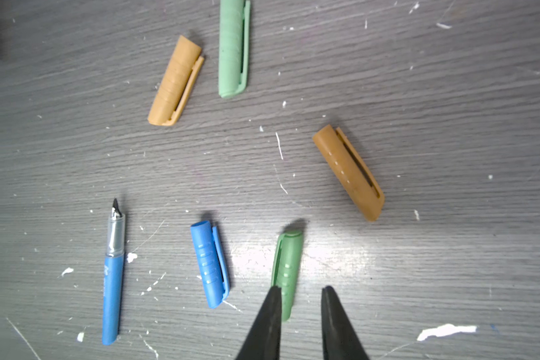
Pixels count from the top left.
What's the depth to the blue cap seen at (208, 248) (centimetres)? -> approximately 15 centimetres
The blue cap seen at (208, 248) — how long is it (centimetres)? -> approximately 6 centimetres
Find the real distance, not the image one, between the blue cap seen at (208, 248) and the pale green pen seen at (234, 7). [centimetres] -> approximately 14 centimetres
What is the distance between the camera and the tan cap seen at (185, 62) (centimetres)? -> approximately 14 centimetres
